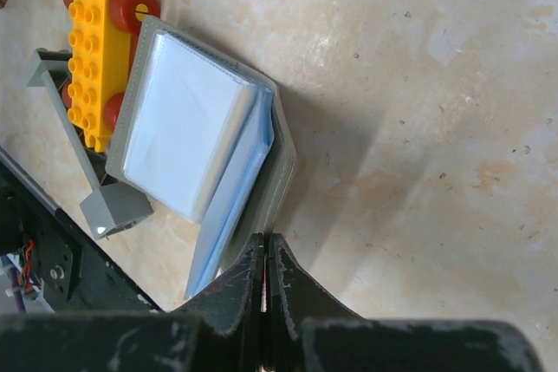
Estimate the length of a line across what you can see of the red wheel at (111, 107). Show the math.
Actual size: about 2.2 cm
Edge pixels: (106, 126), (116, 93)
Size in the image = sqrt((116 - 106)^2 + (126 - 93)^2) = 34 px
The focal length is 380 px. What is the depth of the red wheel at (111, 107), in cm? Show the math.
Depth = focal length * actual size / size in the image = 380 * 2.2 / 34 = 24.6 cm
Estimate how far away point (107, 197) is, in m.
0.251
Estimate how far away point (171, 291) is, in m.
0.282
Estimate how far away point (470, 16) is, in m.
0.141
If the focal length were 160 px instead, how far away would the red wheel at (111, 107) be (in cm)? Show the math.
Depth = focal length * actual size / size in the image = 160 * 2.2 / 34 = 10.4 cm
